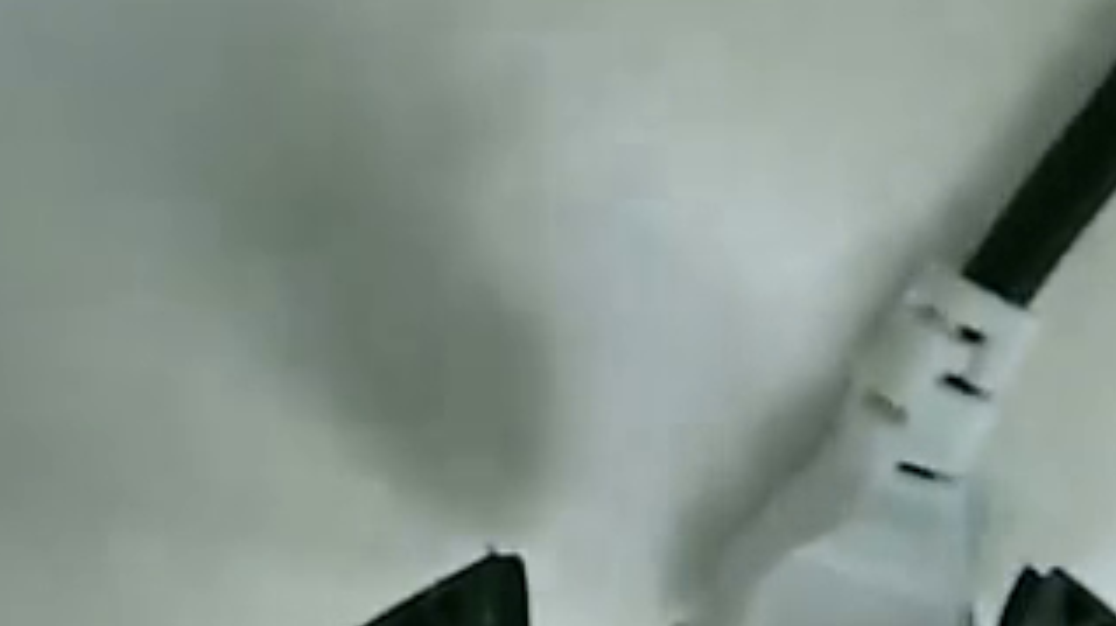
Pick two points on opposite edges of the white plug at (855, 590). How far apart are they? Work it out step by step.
True span ≈ 2.1 cm
Endpoints: (719, 568), (982, 612)
Span in pixels = sqrt((982 - 719)^2 + (612 - 568)^2) = 267 px
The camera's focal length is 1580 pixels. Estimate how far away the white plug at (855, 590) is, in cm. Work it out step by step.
Depth = focal length * true span / span in pixels = 1580 * 2.1 / 267 = 12.4 cm
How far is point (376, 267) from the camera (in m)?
0.119
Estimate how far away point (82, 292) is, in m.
0.121
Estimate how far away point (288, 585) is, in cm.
13.3
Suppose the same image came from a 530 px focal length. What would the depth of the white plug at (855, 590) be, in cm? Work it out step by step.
Depth = focal length * true span / span in pixels = 530 * 2.1 / 267 = 4.2 cm
